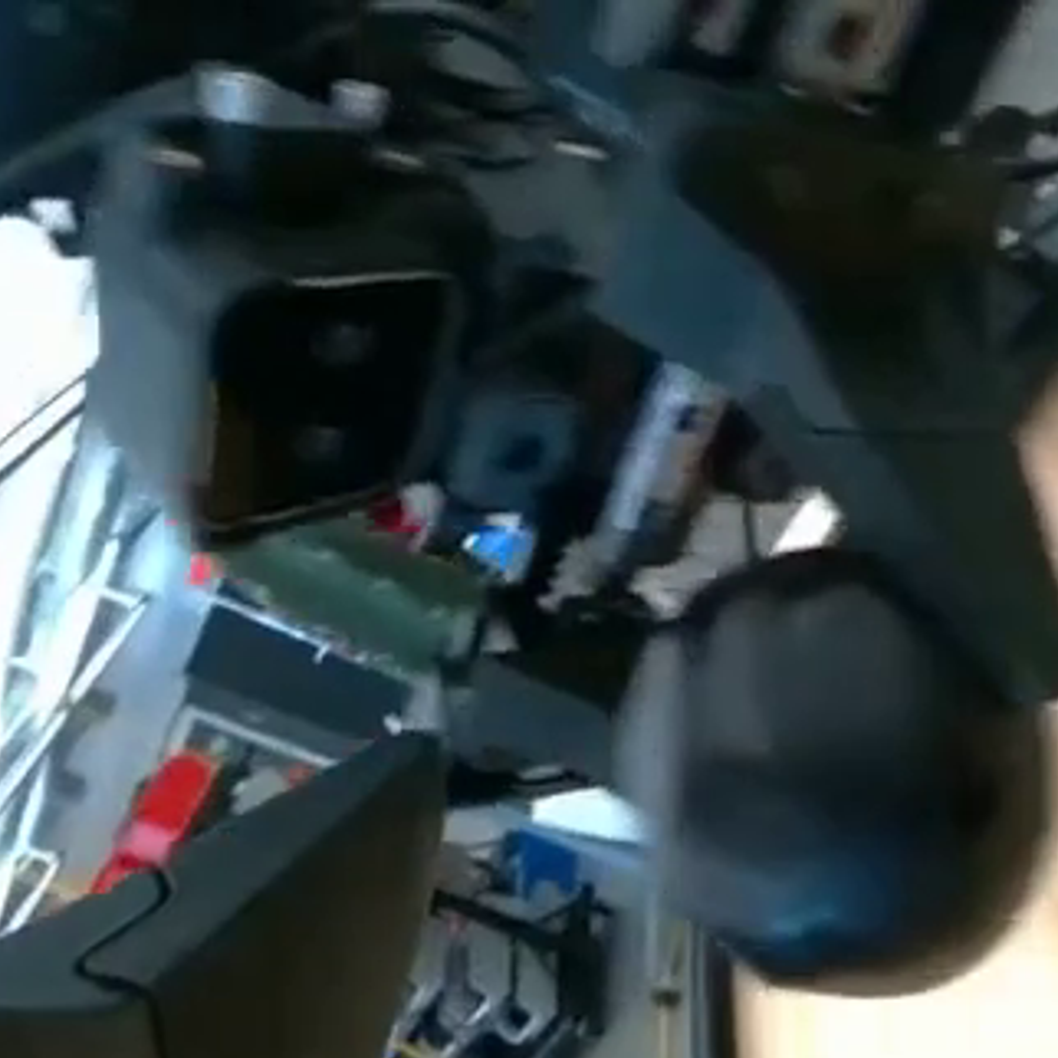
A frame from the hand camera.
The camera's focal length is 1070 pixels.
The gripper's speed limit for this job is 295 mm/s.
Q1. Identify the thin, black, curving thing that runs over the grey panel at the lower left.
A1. a cable or cord

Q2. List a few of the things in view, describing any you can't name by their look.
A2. dark rounded object, thin black cable, red object, white metal frame

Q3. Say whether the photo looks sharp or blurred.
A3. blurred

Q4. Ignore everything else; how wide is the object at (846,773) in millimeters?
A4. 53

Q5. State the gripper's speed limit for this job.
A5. 295 mm/s

